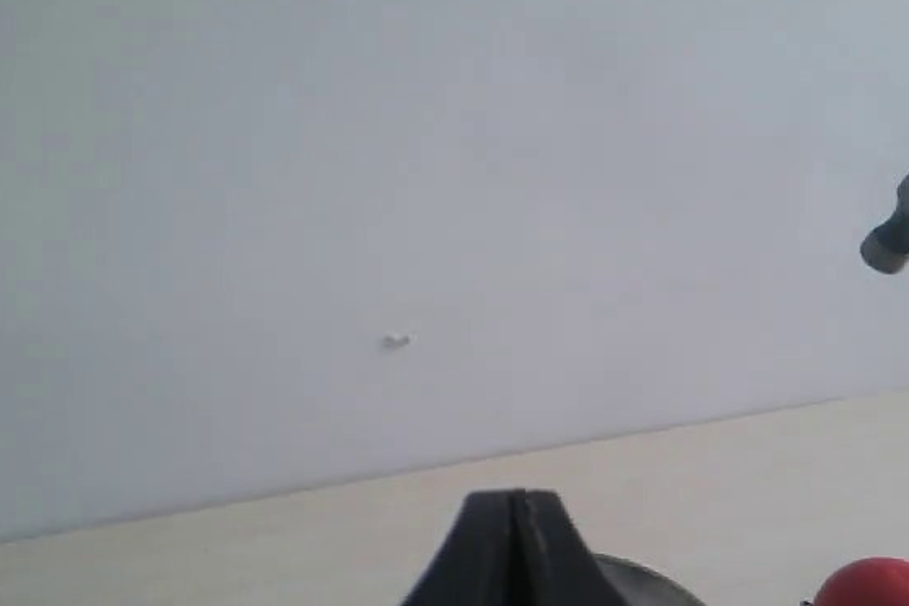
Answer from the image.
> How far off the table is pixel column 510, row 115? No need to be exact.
31 cm
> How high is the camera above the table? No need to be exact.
40 cm
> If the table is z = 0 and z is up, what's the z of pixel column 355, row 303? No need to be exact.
17 cm
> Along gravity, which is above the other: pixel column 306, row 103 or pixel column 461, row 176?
Pixel column 306, row 103
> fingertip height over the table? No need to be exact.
32 cm
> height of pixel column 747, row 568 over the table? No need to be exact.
0 cm
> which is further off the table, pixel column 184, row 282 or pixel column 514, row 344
Pixel column 184, row 282
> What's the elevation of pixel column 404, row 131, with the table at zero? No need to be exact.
30 cm
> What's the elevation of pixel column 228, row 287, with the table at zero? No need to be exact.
19 cm
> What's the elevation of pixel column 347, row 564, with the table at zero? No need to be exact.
0 cm
